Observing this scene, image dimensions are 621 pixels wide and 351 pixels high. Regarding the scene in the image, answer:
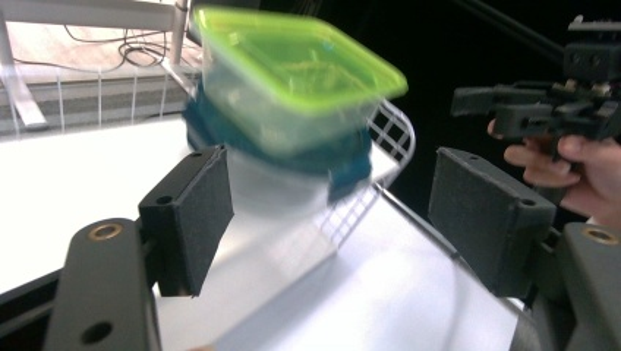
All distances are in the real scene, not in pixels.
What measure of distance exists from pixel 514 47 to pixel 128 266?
122.1cm

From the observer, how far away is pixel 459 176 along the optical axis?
0.095 metres

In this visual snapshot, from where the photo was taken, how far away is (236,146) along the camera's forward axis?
20.3 cm

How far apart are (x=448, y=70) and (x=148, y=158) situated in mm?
1154

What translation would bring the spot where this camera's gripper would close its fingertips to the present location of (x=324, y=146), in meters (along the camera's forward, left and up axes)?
(0.117, -0.005, 0.016)

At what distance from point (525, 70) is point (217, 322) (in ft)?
3.608

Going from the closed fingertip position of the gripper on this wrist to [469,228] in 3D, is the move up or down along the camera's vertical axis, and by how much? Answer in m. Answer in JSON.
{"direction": "down", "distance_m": 0.020}

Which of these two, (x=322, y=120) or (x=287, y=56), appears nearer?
(x=322, y=120)

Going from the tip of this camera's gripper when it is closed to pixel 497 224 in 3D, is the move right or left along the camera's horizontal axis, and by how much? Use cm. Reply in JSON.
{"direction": "right", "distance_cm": 4.2}

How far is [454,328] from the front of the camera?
0.510 meters

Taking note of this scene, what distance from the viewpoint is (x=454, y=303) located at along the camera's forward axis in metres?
0.550

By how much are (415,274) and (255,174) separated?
1.490 ft

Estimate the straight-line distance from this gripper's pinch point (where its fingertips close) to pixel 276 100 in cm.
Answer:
8.9

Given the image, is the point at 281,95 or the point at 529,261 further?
the point at 281,95

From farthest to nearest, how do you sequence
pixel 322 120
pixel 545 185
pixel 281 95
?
pixel 545 185
pixel 322 120
pixel 281 95

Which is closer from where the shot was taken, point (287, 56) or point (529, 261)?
point (529, 261)

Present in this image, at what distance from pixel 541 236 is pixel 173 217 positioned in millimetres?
86

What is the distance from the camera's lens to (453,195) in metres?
0.098

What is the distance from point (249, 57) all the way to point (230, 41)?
2.0cm

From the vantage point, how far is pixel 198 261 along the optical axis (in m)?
0.084

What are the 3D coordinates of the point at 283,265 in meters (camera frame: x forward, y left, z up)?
(0.454, 0.039, -0.128)

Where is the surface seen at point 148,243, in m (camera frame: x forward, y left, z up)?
(0.073, 0.037, -0.016)

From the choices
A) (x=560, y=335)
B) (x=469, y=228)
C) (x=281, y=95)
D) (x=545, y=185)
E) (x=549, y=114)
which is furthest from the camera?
(x=545, y=185)

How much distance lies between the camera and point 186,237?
0.251ft

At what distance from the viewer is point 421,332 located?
1.578 ft

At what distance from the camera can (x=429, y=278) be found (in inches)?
22.52

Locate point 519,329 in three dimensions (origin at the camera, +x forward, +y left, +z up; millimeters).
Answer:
(566, -375, -277)
